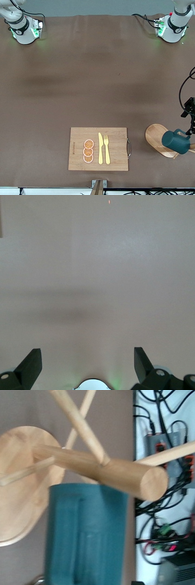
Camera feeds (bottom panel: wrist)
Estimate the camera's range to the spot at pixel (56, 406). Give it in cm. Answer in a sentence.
The spot at pixel (56, 406) has a depth from the camera of 42.0 cm.
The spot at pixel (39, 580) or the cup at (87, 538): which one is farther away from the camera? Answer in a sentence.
Between the spot at pixel (39, 580) and the cup at (87, 538), the greater distance from the camera belongs to the spot at pixel (39, 580).
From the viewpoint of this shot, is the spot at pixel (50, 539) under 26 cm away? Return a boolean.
True
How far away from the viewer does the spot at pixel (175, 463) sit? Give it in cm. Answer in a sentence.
The spot at pixel (175, 463) has a depth from the camera of 51.7 cm.
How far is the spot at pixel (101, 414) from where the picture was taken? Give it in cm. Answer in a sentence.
In this image, the depth of the spot at pixel (101, 414) is roughly 46.7 cm.
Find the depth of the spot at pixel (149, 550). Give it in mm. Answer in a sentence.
The estimated depth of the spot at pixel (149, 550) from the camera is 610 mm.
